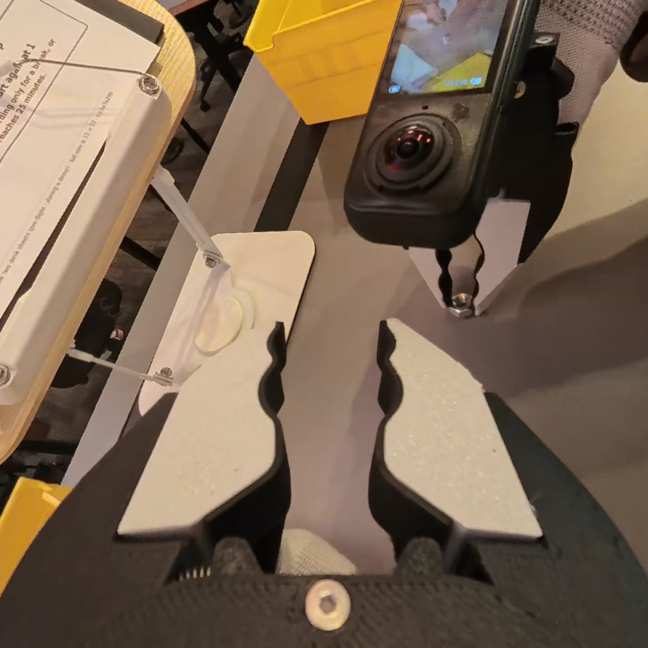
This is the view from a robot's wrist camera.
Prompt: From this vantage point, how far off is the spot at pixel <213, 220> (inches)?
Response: 18.2in.

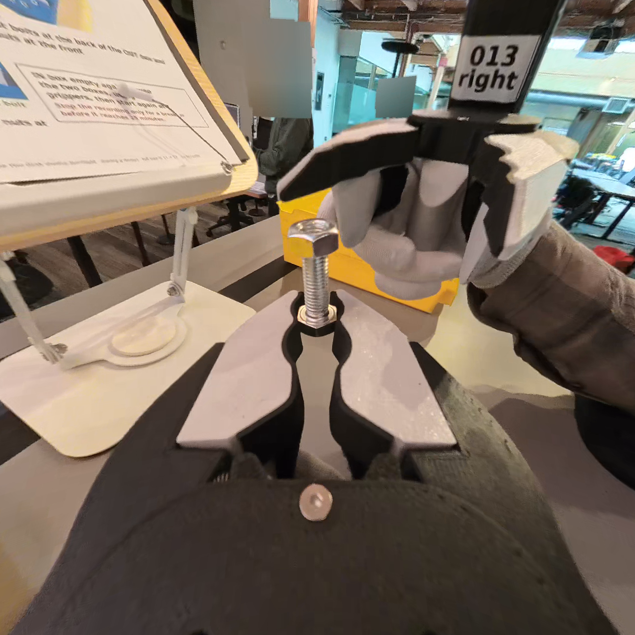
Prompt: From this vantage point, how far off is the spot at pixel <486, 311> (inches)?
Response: 10.7in.

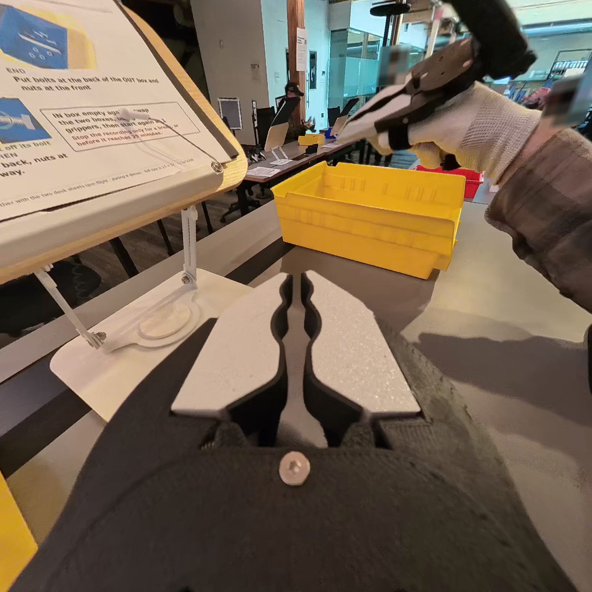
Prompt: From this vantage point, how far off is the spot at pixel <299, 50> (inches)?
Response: 139.9in.

